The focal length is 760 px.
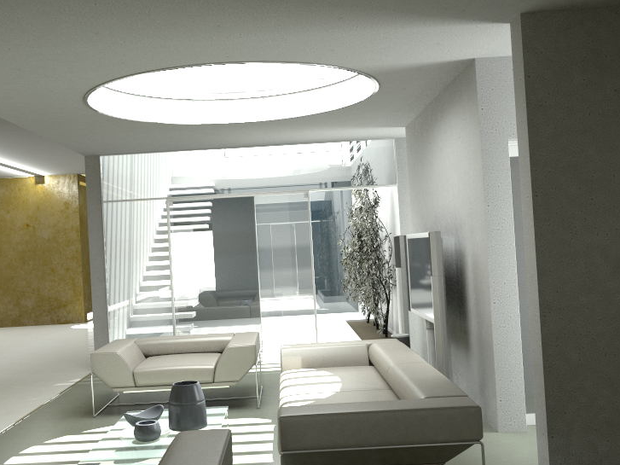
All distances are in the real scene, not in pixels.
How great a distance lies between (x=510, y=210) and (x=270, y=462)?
2.45 metres

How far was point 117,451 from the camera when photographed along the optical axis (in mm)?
4650

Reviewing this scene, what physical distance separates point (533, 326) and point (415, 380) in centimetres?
79

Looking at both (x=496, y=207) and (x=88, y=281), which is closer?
(x=496, y=207)

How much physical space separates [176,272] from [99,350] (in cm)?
267

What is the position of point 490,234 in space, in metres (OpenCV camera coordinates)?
(1.30, 0.01, 5.53)

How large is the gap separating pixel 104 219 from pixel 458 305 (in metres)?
4.84

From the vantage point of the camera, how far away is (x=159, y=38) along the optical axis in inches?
177

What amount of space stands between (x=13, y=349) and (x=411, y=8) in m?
10.0

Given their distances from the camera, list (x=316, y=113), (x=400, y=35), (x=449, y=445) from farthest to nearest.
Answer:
(x=316, y=113), (x=400, y=35), (x=449, y=445)

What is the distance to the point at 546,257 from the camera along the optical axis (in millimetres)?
4481

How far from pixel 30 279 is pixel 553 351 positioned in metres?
14.1

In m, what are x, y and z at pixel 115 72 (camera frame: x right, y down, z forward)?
(-1.36, -1.12, 5.22)

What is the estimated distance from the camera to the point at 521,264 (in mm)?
5699

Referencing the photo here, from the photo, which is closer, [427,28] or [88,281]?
[427,28]

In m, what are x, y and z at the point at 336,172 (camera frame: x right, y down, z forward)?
(0.33, -0.75, 9.49)

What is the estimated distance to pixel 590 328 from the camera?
4479 mm

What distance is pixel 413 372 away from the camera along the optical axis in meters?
4.77

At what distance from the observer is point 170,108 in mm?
7367

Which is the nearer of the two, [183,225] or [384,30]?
[384,30]

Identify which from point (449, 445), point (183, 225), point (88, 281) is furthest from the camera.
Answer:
point (88, 281)

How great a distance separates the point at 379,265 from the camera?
9.92 metres

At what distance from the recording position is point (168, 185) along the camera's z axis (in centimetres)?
941
